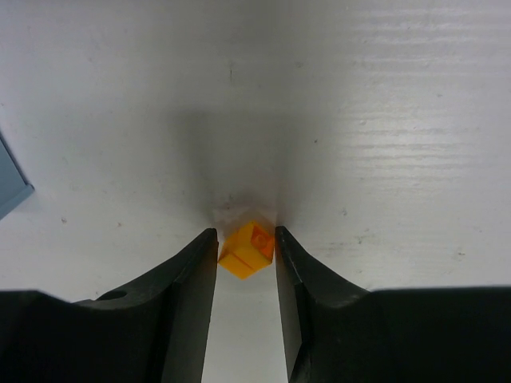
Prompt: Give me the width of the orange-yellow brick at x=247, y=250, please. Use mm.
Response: 22 mm.

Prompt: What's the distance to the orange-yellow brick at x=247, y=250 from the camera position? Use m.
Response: 0.140 m.

